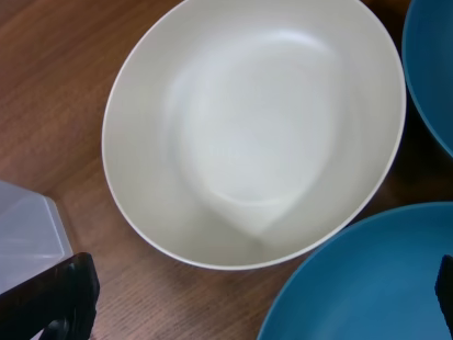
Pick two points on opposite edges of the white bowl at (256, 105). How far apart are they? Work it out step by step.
True size ≈ 20.2 cm
Edge pixels: (140, 234), (366, 8)
Size in pixels = √((366 - 140)² + (234 - 8)²) = 320 px
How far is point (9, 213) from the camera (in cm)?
24.0
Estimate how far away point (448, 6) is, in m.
0.24
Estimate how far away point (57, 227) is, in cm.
27.8
